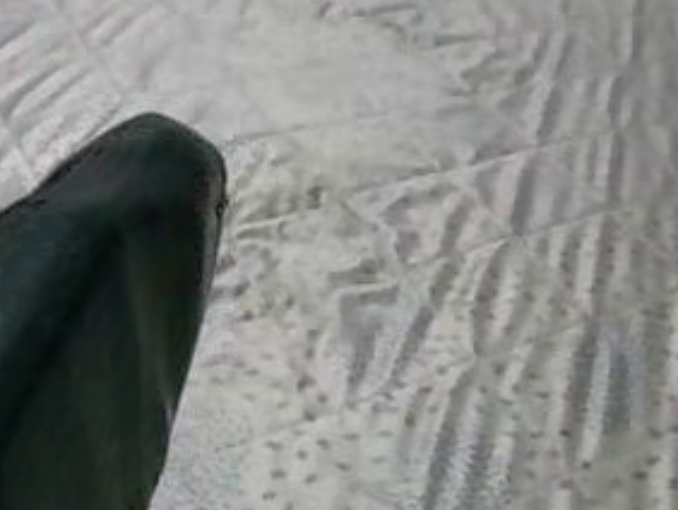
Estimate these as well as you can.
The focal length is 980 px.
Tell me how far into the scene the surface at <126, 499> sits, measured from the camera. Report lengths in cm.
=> 8.5 centimeters
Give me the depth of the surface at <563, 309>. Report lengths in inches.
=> 26.5 inches
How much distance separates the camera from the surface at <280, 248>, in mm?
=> 711 millimeters
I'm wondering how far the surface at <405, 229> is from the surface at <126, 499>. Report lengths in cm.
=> 65.3 centimeters
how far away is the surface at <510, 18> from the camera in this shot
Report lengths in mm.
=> 1012 millimeters
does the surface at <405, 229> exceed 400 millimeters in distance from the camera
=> yes
